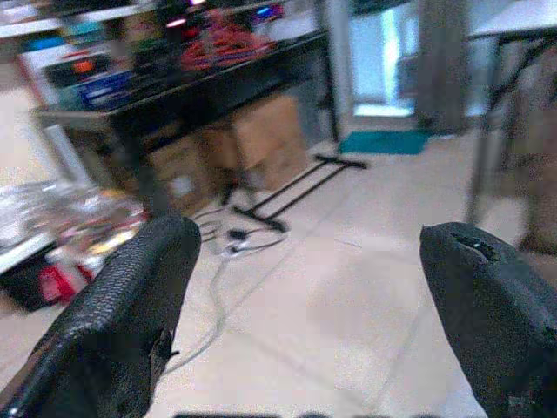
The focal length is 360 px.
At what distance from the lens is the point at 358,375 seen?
3.078ft

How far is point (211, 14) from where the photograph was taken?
1.198 meters

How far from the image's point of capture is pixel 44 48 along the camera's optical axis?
4.501ft

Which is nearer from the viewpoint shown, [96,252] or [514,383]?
[514,383]

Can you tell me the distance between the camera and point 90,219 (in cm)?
114.6

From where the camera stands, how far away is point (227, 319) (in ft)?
3.852

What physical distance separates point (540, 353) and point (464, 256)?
24 millimetres

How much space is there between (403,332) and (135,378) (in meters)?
1.067

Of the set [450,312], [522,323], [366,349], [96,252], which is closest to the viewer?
[522,323]

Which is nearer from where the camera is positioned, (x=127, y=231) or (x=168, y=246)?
(x=168, y=246)

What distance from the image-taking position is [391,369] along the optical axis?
36.76 inches

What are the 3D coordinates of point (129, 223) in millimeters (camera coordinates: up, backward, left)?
(-46, -1242, 536)

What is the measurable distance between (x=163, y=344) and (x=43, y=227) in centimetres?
137.7

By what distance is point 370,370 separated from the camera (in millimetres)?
945

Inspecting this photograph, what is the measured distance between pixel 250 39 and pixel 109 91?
60.0cm

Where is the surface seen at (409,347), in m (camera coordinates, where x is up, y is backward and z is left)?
(-0.378, -0.973, -0.354)

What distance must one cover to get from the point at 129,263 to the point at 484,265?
7.3 cm

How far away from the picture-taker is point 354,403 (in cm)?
88.6

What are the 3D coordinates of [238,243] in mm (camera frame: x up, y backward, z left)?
(-133, -1422, 171)

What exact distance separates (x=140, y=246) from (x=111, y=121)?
3.883 feet

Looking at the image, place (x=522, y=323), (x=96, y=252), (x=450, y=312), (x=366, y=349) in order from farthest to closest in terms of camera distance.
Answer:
(x=96, y=252) > (x=366, y=349) > (x=450, y=312) > (x=522, y=323)

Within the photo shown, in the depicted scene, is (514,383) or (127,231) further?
(127,231)

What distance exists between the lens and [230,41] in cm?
124.7
